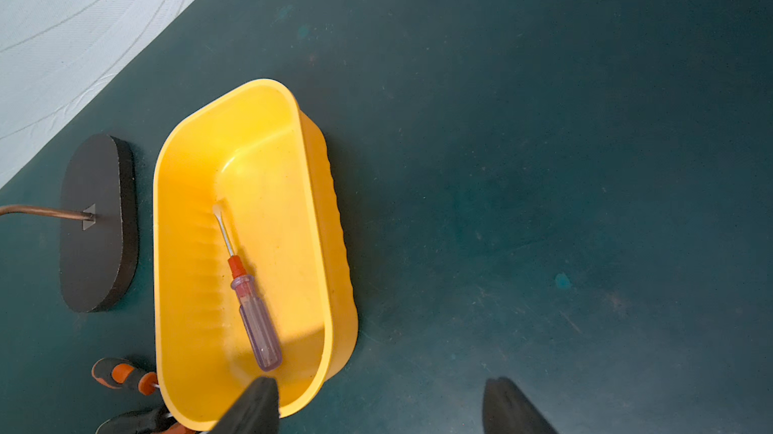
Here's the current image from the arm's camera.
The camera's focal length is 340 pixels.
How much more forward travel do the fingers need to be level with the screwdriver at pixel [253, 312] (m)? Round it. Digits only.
0.18
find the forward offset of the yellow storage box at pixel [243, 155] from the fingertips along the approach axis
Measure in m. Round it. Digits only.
0.29
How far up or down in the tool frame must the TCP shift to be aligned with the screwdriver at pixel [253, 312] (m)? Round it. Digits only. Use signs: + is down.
0.13
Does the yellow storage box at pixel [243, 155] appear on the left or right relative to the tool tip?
left
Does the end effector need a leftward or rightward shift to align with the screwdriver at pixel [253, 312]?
left
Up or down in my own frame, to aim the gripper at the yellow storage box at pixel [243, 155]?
down
